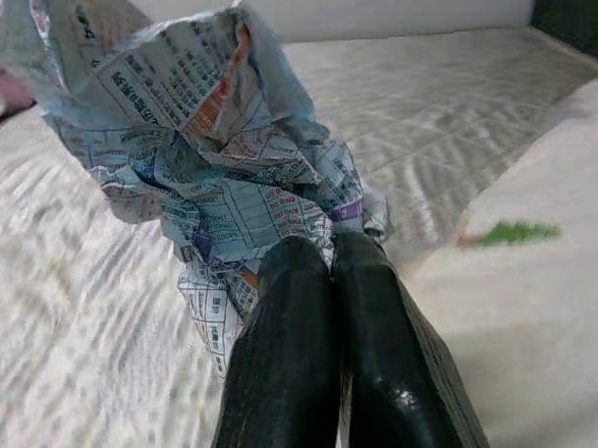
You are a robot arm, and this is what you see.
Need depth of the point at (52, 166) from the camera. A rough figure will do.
27 inches
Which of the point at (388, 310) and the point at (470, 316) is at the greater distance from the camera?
the point at (470, 316)
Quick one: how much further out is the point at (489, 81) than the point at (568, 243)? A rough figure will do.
25 inches
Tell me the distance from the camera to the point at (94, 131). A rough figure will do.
4 inches
